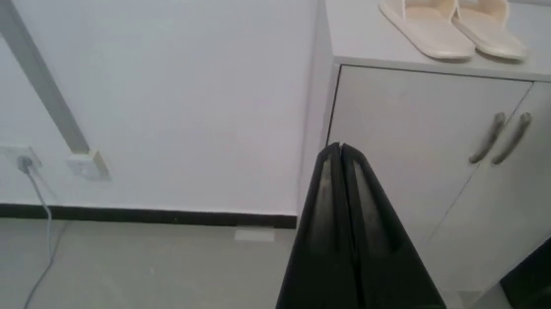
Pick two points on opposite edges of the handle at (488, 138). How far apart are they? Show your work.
Physical size ≈ 7.5 cm
Opposite edges: (474, 163), (503, 114)
Apparent size = √((503 - 474)² + (163 - 114)²) = 57 px
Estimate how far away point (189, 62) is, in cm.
58.0
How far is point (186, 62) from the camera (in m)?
0.58
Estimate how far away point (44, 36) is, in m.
0.54
